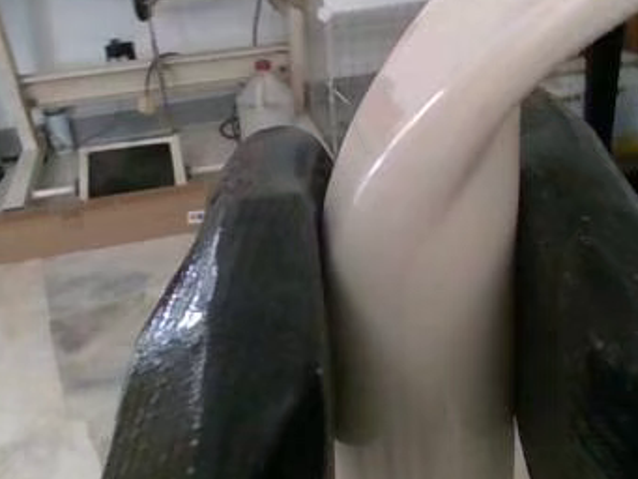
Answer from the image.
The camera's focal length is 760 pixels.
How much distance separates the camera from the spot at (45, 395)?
124.4 centimetres

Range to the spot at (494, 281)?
6.9 centimetres

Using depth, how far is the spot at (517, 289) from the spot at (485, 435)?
2.1 centimetres

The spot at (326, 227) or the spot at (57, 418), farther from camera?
The spot at (57, 418)

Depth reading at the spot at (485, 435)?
8.2 centimetres

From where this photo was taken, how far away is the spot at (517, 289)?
6.9 centimetres

